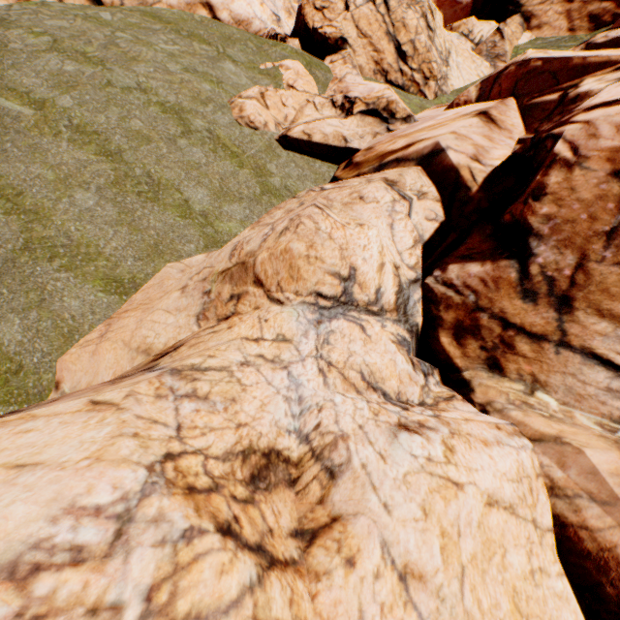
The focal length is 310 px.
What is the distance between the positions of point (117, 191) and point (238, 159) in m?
4.13

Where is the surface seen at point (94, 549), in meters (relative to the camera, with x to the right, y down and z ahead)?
(-1.38, 1.53, 1.98)

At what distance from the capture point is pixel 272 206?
34.7 feet

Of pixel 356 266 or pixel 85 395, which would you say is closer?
pixel 85 395

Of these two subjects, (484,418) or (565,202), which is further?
(565,202)

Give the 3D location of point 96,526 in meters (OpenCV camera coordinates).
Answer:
(-1.43, 1.45, 2.08)

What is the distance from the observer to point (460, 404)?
5.62 m

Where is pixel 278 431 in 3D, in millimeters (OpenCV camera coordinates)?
(-410, 1583, 4035)

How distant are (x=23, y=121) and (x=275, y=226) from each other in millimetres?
9720

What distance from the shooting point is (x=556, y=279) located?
17.8 feet

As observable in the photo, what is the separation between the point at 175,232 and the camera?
30.1 feet

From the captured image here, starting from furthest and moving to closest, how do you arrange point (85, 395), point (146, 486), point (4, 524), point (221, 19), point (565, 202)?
point (221, 19), point (565, 202), point (85, 395), point (146, 486), point (4, 524)

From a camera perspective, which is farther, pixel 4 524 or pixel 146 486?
pixel 146 486

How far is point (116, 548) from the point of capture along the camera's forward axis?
2.02 metres

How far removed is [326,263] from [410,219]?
3.43m

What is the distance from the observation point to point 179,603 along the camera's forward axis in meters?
1.92

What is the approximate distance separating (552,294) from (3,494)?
7.34 meters

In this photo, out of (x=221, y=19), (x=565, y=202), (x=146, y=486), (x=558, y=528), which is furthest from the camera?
(x=221, y=19)

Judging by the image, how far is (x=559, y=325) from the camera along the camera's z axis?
5.45 m

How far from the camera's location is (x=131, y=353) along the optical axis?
6.88 m

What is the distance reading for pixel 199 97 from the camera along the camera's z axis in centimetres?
1217

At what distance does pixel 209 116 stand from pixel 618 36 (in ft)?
46.2

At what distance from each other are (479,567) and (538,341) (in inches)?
153
